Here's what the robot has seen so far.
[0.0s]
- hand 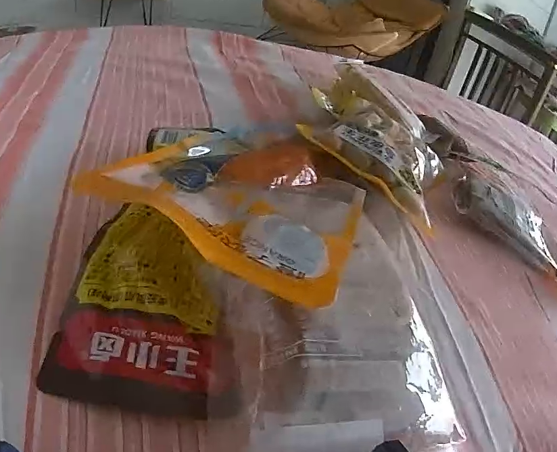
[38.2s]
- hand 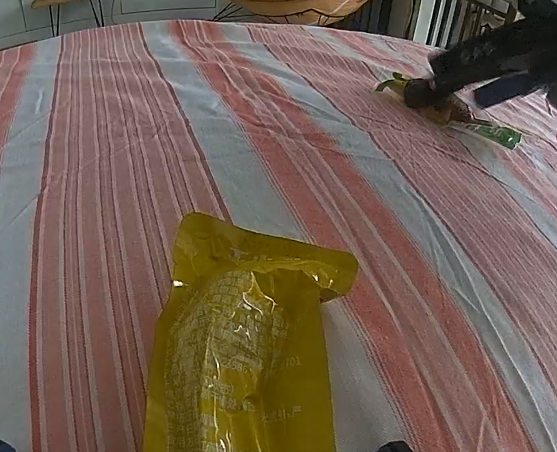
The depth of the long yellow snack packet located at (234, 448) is 10 centimetres.
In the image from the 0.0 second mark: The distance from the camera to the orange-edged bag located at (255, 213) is 16 centimetres.
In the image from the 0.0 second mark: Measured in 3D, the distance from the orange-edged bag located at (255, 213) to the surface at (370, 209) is 12 centimetres.
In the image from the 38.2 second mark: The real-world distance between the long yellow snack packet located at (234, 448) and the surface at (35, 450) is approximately 6 centimetres.
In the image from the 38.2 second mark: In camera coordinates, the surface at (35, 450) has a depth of 9 centimetres.
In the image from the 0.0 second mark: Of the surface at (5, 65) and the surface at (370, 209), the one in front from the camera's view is the surface at (370, 209).
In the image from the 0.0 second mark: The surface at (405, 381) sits 13 centimetres from the camera.
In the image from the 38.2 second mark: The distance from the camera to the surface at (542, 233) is 24 centimetres.
